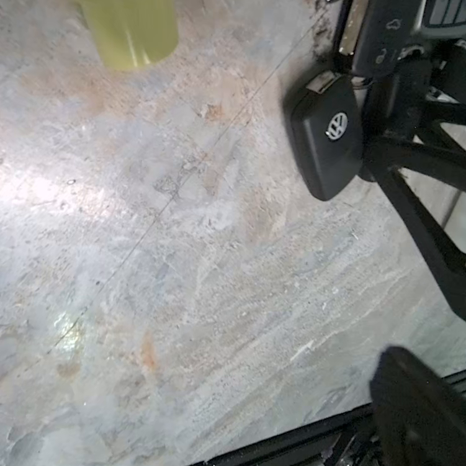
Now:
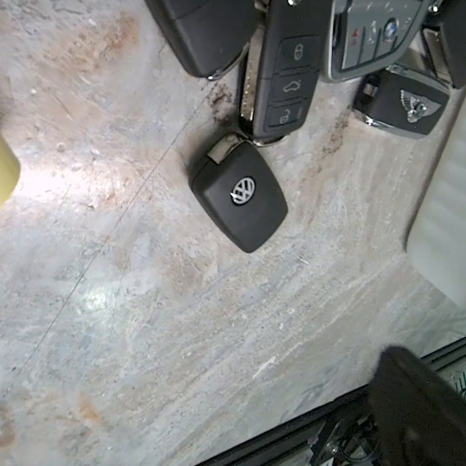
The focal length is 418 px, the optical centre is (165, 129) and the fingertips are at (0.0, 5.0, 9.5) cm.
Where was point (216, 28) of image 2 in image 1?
out of view
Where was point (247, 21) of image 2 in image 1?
out of view
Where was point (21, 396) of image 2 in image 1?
[96, 318]
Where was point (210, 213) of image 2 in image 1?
[298, 149]
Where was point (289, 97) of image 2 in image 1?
[389, 35]
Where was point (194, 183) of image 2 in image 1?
[292, 112]
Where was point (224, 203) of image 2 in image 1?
[319, 135]
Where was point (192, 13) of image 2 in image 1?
out of view
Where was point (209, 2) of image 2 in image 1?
out of view
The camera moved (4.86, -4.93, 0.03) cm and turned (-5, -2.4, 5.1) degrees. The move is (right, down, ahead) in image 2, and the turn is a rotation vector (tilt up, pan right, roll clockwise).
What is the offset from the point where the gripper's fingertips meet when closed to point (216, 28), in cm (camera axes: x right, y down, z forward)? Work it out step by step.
Same point in image 1: out of view, so can't triangulate
Estimated depth: about 14.0 cm
Right of the camera: about 1.7 cm
Down from the camera: about -3.2 cm
From the fingertips = (right, down, depth) - fingertips = (1.7, -3.2, 14.0) - (0.0, 5.0, 9.5) = (1.7, -8.2, 4.5) cm
Would the fingertips close on that exact spot? no
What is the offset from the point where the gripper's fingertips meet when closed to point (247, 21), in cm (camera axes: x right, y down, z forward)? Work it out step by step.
Same point in image 1: out of view, so can't triangulate
Estimated depth: about 14.7 cm
Right of the camera: about 2.9 cm
Down from the camera: about -3.5 cm
From the fingertips = (right, down, depth) - fingertips = (2.9, -3.5, 14.7) - (0.0, 5.0, 9.5) = (2.9, -8.5, 5.2) cm
Would the fingertips close on that exact spot? no
